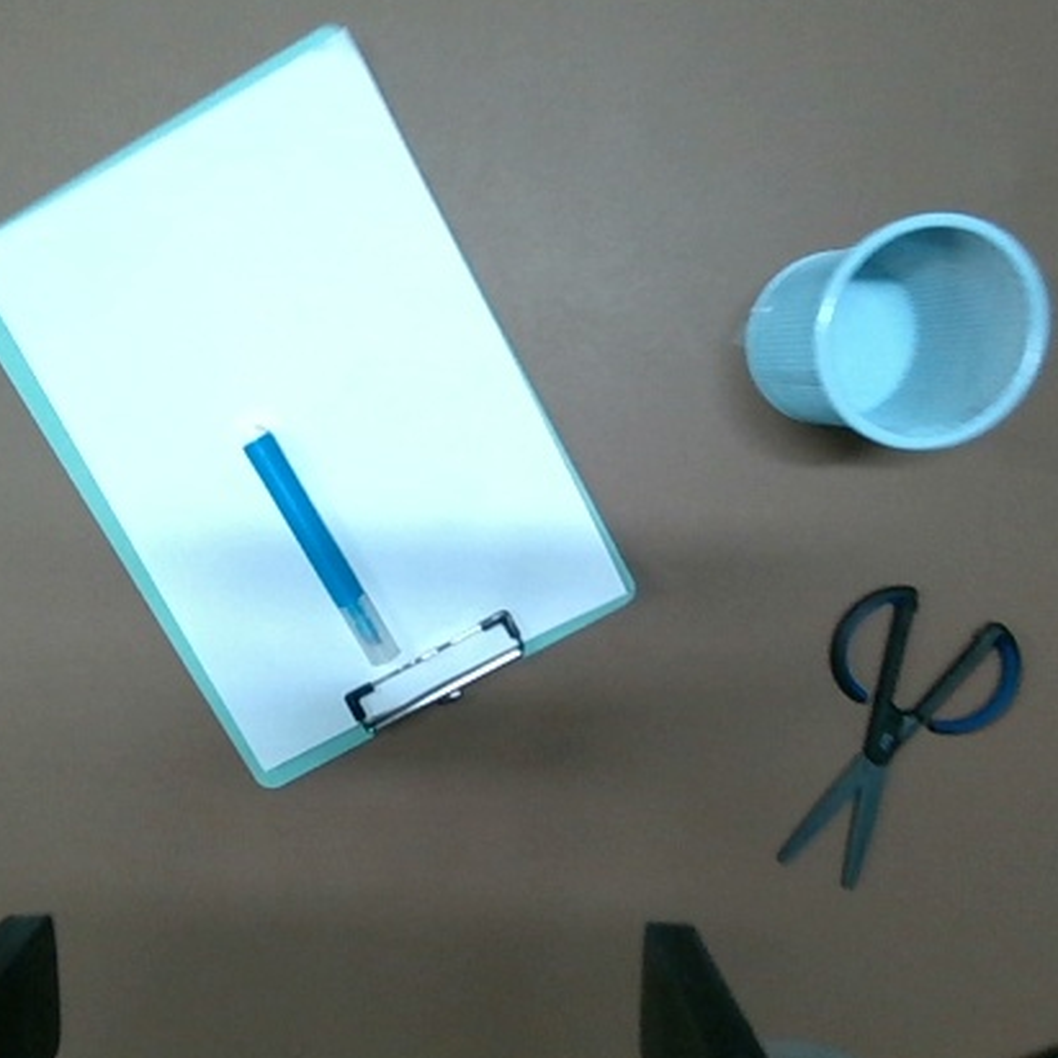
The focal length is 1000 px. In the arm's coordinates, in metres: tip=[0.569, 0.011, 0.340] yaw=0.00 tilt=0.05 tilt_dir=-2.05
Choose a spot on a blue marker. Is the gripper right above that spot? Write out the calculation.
Blue marker: at (269, 459)
Spot straight below the gripper: (414, 592)
Offset right in the picture ≈ -0.069 m
Offset up in the picture ≈ 0.068 m
Picture right, in the arm's axes = (cos(yaw), sin(yaw)) = (cos(0.00), sin(0.00)) = (1.000, 0.000)
Picture up, in the arm's axes = (-sin(yaw), cos(yaw)) = (0.000, 1.000)
Move = offset right × picture right + offset up × picture up = -0.069 × (1.000, 0.000) + 0.068 × (0.000, 1.000) = (-0.069, 0.068) m
Target = tip + move = (0.569, 0.011) + (-0.069, 0.068) = (0.500, 0.079) m
Distance to move = √((-0.069)² + 0.068²) = 0.097 m
Lined up (within 0.02 m)? 0.097 ≥ 0.02, so no
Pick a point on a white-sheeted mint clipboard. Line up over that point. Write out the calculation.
White-sheeted mint clipboard: at (256, 271)
Spot straight below the gripper: (414, 592)
Offset right in the picture ≈ -0.074 m
Offset up in the picture ≈ 0.157 m
Picture right, in the arm's axes = (cos(yaw), sin(yaw)) = (cos(0.00), sin(0.00)) = (1.000, 0.000)
Picture up, in the arm's axes = (-sin(yaw), cos(yaw)) = (0.000, 1.000)
Move = offset right × picture right + offset up × picture up = -0.074 × (1.000, 0.000) + 0.157 × (0.000, 1.000) = (-0.074, 0.157) m
Target = tip + move = (0.569, 0.011) + (-0.074, 0.157) = (0.495, 0.168) m
Distance to move = √((-0.074)² + 0.157²) = 0.174 m
Lined up already (within 0.02 m)? 0.174 ≥ 0.02, so no
